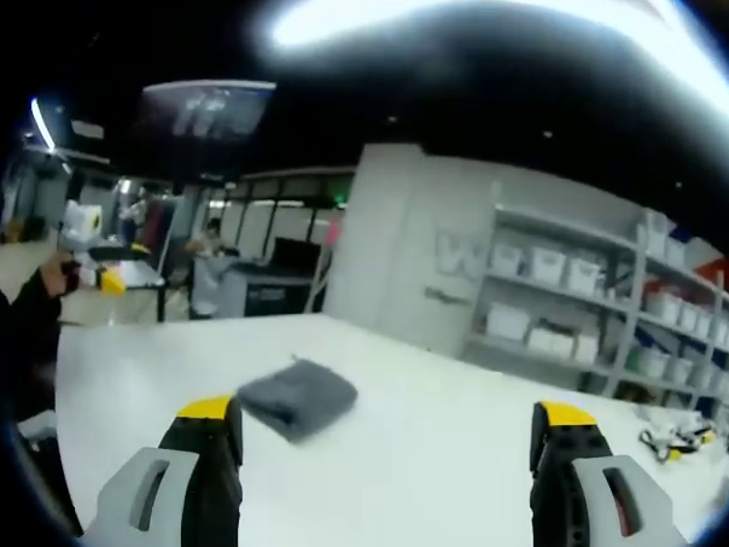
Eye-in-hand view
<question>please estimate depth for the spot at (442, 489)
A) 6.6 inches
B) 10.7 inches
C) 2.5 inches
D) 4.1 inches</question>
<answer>B)</answer>
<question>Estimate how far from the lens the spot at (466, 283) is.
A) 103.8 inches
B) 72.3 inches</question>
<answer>A)</answer>
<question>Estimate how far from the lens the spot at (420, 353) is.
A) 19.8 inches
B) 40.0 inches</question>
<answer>B)</answer>
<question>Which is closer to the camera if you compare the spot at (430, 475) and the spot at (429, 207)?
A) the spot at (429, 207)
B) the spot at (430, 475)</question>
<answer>B)</answer>
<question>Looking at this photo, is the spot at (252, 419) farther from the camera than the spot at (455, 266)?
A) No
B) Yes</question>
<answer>A)</answer>
